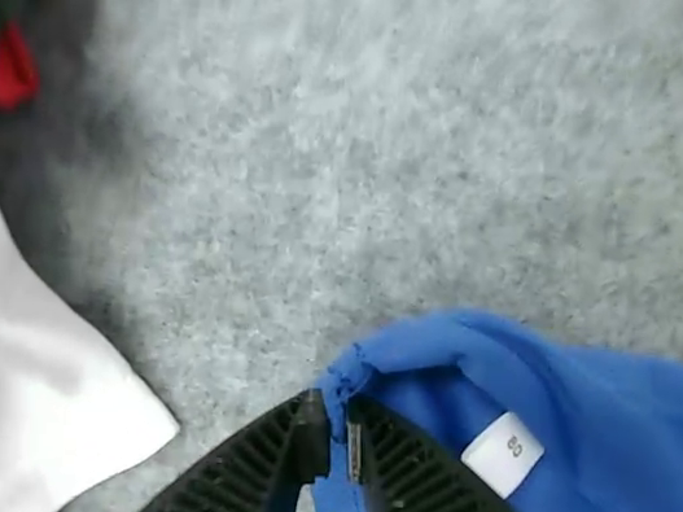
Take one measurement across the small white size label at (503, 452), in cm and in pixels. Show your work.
Actual span ≈ 1.4 cm
Opposite edges: (483, 432), (527, 476)
Span in pixels = √((527 − 483)² + (476 − 432)²) = 62 px
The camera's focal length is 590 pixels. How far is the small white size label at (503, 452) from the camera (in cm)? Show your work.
Depth = focal length × actual span / span in pixels = 590 × 1.4 / 62 = 13.3 cm
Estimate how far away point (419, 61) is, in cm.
12.6
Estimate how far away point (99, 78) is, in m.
0.128
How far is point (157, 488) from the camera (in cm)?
14.3
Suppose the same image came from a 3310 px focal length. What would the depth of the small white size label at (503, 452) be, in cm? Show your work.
Depth = focal length × actual span / span in pixels = 3310 × 1.4 / 62 = 74.7 cm
